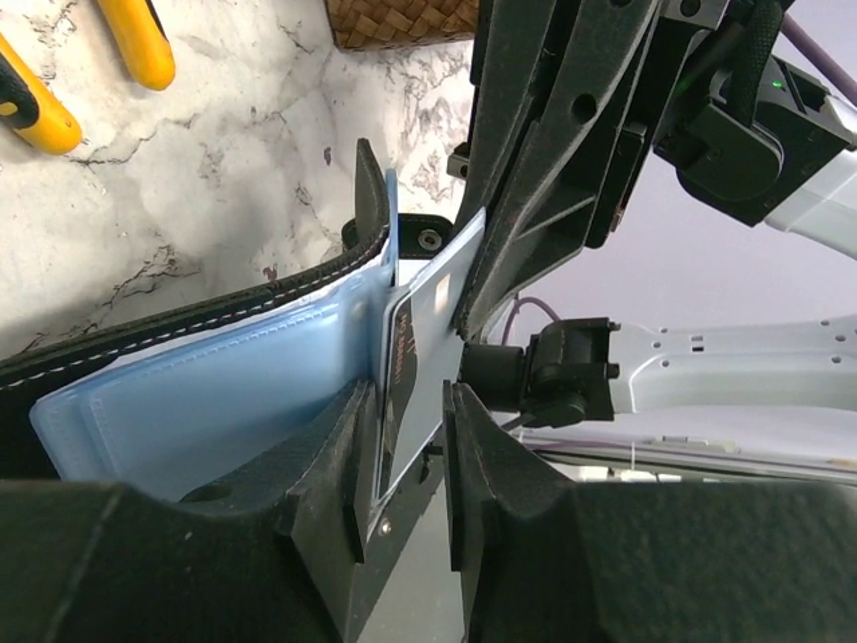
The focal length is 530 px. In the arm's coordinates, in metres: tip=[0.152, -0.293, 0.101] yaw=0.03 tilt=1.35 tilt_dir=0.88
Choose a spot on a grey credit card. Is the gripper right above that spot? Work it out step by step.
Grey credit card: at (423, 348)
Where the gripper would land: (402, 394)
Gap right in the image ≈ 0.006 m
Gap up in the image ≈ 0.013 m
Image right, in the arm's axes = (cos(yaw), sin(yaw)) = (cos(0.03), sin(0.03)) = (1.000, 0.030)
Image up, in the arm's axes = (-sin(yaw), cos(yaw)) = (-0.030, 1.000)
Move = gap right * image right + gap up * image up = 0.006 * (1.000, 0.030) + 0.013 * (-0.030, 1.000) = (0.006, 0.013) m
New position = tip + move = (0.152, -0.293) + (0.006, 0.013) = (0.158, -0.280) m
Length of the move = sqrt(0.006^2 + 0.013^2) = 0.014 m
Lined up (within 0.02 m)? 0.014 < 0.02, so yes
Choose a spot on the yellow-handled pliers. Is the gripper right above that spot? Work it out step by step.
Yellow-handled pliers: at (31, 110)
Where the gripper would land: (402, 394)
Gap right in the image ≈ -0.051 m
Gap up in the image ≈ 0.072 m
Image right, in the arm's axes = (cos(yaw), sin(yaw)) = (cos(0.03), sin(0.03)) = (1.000, 0.030)
Image up, in the arm's axes = (-sin(yaw), cos(yaw)) = (-0.030, 1.000)
Move = gap right * image right + gap up * image up = -0.051 * (1.000, 0.030) + 0.072 * (-0.030, 1.000) = (-0.053, 0.070) m
New position = tip + move = (0.152, -0.293) + (-0.053, 0.070) = (0.099, -0.223) m
Length of the move = sqrt((-0.053)^2 + 0.070^2) = 0.088 m
Lined up (within 0.02 m)? 0.088 >= 0.02, so no
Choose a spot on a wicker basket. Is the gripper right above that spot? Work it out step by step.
Wicker basket: at (364, 23)
Where the gripper would land: (402, 394)
Gap right in the image ≈ 0.107 m (measured parallel to the ground, though from here the point appears left of the landing spot)
Gap up in the image ≈ 0.166 m
Image right, in the arm's axes = (cos(yaw), sin(yaw)) = (cos(0.03), sin(0.03)) = (1.000, 0.030)
Image up, in the arm's axes = (-sin(yaw), cos(yaw)) = (-0.030, 1.000)
Move = gap right * image right + gap up * image up = 0.107 * (1.000, 0.030) + 0.166 * (-0.030, 1.000) = (0.102, 0.169) m
New position = tip + move = (0.152, -0.293) + (0.102, 0.169) = (0.254, -0.124) m
Length of the move = sqrt(0.102^2 + 0.169^2) = 0.197 m
Lined up (within 0.02 m)? 0.197 >= 0.02, so no
